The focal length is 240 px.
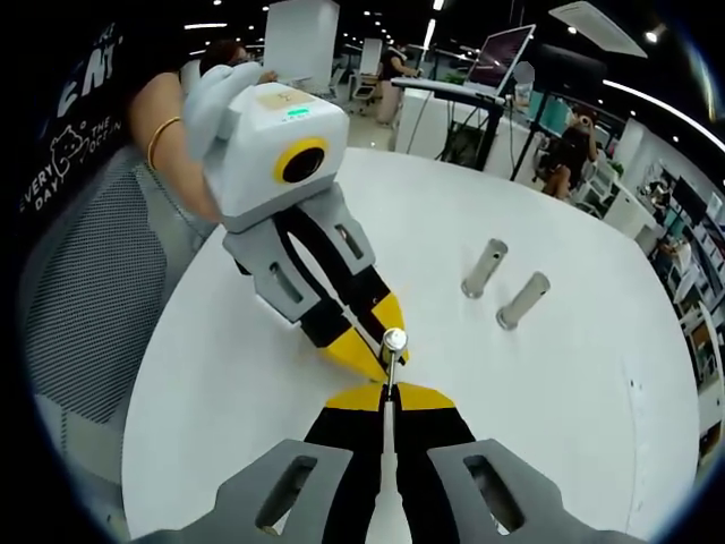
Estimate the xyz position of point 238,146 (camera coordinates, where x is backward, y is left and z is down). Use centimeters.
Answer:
(-7.2, 5.4, -5.1)

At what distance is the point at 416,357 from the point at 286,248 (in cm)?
12.9

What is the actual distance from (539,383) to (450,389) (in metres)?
0.098

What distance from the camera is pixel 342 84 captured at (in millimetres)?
3549

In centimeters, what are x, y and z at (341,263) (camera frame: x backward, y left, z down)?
(-14.8, 2.2, -0.8)

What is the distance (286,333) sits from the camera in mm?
184

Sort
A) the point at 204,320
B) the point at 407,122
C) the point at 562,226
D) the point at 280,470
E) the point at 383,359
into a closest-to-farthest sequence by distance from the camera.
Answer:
the point at 280,470 < the point at 383,359 < the point at 204,320 < the point at 562,226 < the point at 407,122

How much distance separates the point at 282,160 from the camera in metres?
0.086

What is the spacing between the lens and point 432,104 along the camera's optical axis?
4.747 feet

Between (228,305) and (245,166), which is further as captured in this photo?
(228,305)

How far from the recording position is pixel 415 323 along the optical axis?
0.676 feet

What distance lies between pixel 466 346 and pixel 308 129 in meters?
0.198

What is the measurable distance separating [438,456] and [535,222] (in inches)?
17.35

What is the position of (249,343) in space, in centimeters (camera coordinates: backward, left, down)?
(-17.2, 10.5, 5.5)

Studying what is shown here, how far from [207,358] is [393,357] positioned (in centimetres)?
15.6

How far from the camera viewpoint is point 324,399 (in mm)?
155

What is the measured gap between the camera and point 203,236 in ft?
0.841

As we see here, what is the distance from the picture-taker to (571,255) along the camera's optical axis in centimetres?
31.9

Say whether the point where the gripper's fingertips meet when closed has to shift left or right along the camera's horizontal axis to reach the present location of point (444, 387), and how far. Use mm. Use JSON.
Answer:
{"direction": "right", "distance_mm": 49}

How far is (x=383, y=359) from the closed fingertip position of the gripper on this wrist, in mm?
17

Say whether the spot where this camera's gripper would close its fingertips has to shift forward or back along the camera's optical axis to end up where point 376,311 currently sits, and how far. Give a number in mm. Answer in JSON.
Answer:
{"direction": "forward", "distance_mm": 21}

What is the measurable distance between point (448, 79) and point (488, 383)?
360.1 centimetres

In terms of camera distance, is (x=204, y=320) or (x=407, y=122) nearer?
(x=204, y=320)

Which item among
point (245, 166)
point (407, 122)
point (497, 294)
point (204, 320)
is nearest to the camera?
point (245, 166)

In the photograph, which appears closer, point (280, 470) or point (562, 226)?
point (280, 470)

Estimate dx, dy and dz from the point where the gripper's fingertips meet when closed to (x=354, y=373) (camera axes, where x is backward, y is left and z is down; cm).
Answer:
(-4.6, 2.2, 1.1)

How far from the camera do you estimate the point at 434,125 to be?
156.3 centimetres
